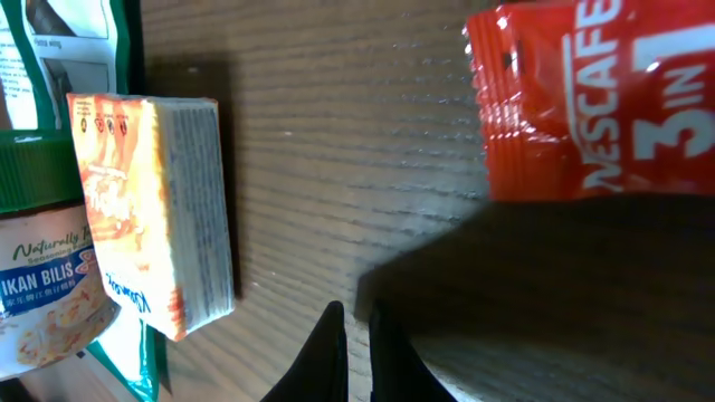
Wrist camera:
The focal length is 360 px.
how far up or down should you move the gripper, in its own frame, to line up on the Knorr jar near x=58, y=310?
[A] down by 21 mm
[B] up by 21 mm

A

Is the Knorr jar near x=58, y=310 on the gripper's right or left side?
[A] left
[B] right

A

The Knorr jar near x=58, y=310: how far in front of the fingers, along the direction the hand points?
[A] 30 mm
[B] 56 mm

A

